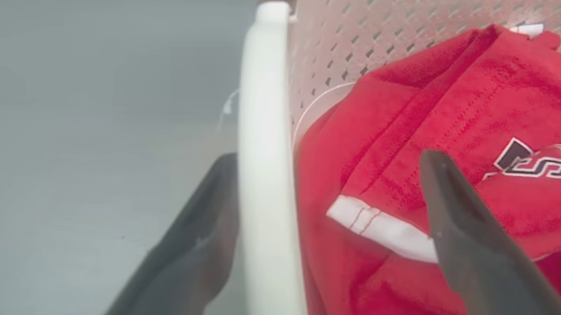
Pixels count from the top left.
Okay, how far behind the spot at pixel (466, 220) does the spot at pixel (9, 281) sit in meters? Just the number. 0.168
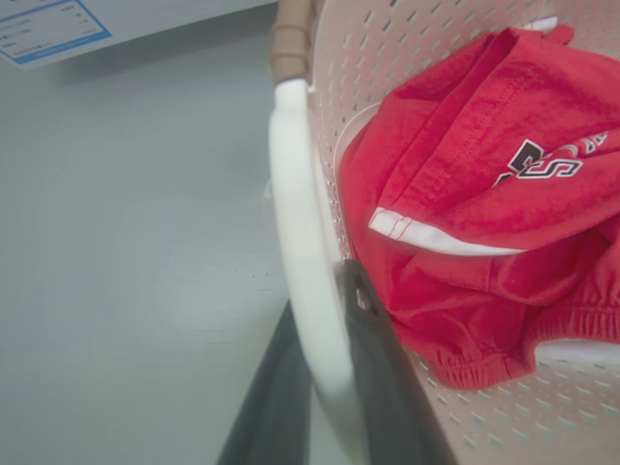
Okay, how far behind the spot at pixel (361, 179) does the spot at pixel (219, 146) sit in meters? Just the number. 0.058
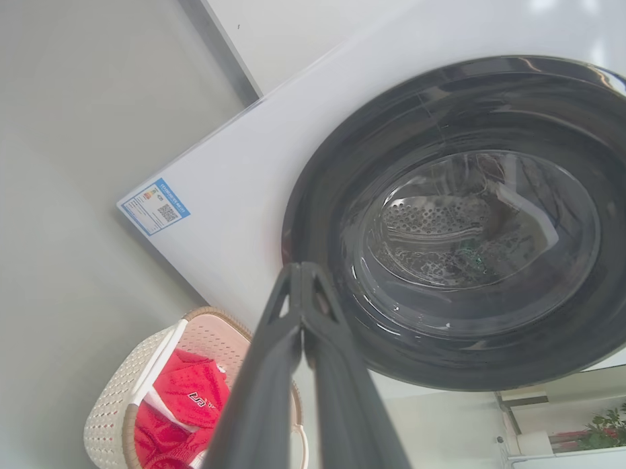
Okay, how far behind the spot at pixel (487, 21) does the spot at pixel (614, 230) sit in meters? Just the number. 0.049
